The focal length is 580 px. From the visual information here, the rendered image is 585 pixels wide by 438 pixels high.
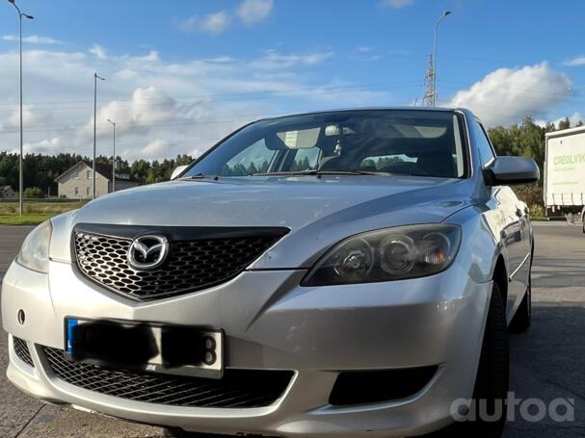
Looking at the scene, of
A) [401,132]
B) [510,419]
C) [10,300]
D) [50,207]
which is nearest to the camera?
[10,300]

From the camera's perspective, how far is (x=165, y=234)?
2043 millimetres

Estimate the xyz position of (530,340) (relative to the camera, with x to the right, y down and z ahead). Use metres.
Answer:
(1.84, 0.94, 4.51)

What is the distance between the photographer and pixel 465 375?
199 cm

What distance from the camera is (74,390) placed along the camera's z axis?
2.17 m

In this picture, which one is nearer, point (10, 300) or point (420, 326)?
point (420, 326)

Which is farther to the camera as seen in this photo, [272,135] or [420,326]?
[272,135]

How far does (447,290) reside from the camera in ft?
6.35

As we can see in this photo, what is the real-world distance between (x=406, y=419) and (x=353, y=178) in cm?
124

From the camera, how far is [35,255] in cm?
240

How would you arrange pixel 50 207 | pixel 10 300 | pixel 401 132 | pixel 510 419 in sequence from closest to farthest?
pixel 10 300, pixel 510 419, pixel 401 132, pixel 50 207

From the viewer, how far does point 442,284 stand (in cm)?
193

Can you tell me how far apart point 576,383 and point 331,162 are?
195 centimetres

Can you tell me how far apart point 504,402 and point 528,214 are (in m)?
2.72

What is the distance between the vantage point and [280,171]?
331 centimetres

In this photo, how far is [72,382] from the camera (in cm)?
220

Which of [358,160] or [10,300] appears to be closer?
[10,300]

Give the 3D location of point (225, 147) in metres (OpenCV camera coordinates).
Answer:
(-0.44, -0.47, 3.77)

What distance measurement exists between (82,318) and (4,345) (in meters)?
2.56

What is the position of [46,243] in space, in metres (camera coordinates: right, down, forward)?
(-1.01, 0.10, 2.37)

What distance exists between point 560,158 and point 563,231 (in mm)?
2974

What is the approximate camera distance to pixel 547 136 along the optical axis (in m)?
21.2

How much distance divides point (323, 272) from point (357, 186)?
0.65 metres
